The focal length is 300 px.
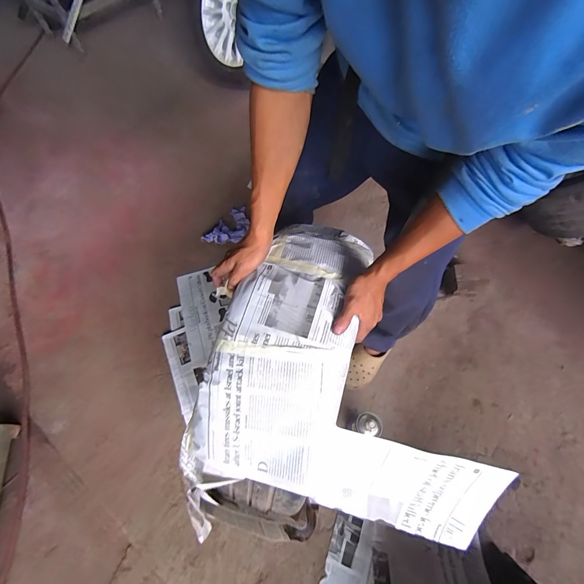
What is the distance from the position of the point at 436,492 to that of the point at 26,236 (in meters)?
1.787

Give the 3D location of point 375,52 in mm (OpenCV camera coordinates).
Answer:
(75, -213, 270)

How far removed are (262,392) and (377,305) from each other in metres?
0.207

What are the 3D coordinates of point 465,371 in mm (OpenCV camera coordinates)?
(581, 269, 1016)

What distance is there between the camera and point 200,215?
1678mm

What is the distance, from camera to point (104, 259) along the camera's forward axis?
1.330 metres

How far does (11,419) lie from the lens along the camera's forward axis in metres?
0.987

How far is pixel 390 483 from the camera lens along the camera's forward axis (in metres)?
0.487

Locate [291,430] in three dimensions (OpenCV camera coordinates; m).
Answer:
(0.000, 0.187, 0.408)

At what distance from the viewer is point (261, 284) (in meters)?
0.458

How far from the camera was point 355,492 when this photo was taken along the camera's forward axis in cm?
51.4

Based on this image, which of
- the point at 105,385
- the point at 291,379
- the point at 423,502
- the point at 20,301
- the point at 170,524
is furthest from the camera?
the point at 20,301

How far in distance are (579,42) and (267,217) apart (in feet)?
1.159

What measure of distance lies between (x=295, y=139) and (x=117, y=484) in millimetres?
1032

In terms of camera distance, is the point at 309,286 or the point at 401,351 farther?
the point at 401,351

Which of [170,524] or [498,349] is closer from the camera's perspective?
[170,524]

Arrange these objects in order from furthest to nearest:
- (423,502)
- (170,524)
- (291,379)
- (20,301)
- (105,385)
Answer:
(20,301), (105,385), (170,524), (423,502), (291,379)

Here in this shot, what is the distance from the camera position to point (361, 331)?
46.6 cm

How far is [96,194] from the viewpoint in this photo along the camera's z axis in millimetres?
1497

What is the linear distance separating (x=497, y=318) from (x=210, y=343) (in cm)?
106.6

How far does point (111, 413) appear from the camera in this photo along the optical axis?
974 millimetres

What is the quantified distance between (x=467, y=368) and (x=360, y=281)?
0.813 m
